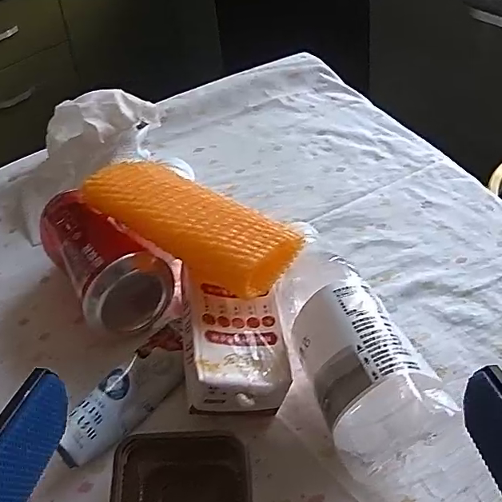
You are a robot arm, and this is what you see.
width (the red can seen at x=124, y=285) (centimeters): 4.9
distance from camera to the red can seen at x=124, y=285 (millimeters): 280
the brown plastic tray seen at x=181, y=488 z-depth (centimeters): 23.6
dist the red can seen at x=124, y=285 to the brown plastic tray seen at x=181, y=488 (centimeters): 12.0
